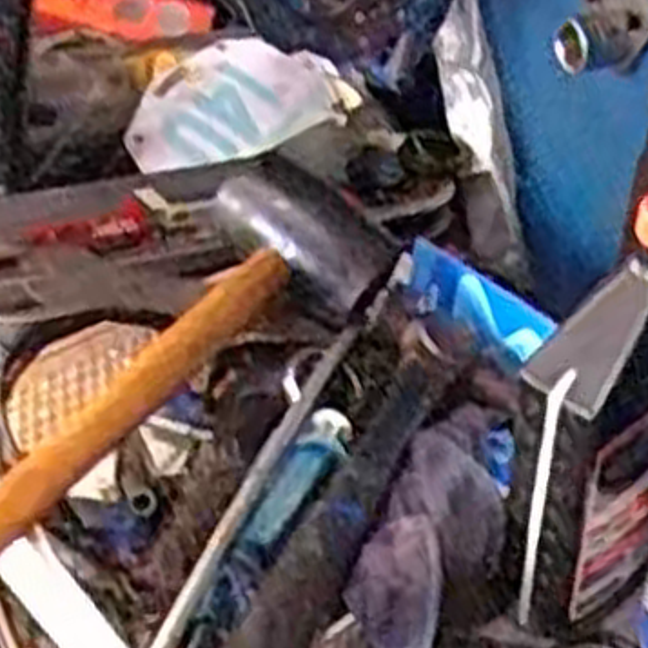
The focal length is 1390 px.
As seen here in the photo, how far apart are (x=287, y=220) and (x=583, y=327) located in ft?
0.81

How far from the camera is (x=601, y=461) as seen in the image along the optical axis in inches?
27.22

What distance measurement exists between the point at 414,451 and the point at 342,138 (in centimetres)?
31.9

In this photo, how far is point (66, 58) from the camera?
1084 mm

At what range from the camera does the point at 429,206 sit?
96.3cm

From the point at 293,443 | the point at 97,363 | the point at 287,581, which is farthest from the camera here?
the point at 97,363

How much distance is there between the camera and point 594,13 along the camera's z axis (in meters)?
0.84

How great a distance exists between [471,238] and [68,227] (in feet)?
1.01

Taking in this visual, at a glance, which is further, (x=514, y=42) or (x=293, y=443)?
(x=514, y=42)

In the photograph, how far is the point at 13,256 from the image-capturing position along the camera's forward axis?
852mm

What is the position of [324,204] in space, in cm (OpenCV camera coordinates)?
(0.0, -7.3, 85.8)

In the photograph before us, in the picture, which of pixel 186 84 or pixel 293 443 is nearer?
pixel 293 443

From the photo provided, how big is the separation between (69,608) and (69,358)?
169 mm

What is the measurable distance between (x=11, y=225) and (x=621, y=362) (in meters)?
0.38

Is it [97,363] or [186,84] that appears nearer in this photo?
[97,363]

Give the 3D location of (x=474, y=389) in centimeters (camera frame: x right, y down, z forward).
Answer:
(9.2, 4.0, 84.3)

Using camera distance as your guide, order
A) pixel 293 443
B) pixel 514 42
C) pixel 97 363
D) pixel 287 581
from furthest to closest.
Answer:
pixel 514 42 > pixel 97 363 > pixel 293 443 > pixel 287 581

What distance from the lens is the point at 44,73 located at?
3.588ft

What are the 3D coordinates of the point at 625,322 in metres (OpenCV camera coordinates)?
(0.148, -0.001, 0.672)

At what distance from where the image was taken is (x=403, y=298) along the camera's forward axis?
86.3 cm

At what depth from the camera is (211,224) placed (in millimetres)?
877

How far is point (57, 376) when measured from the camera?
2.680 ft

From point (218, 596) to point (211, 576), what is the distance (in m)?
0.02
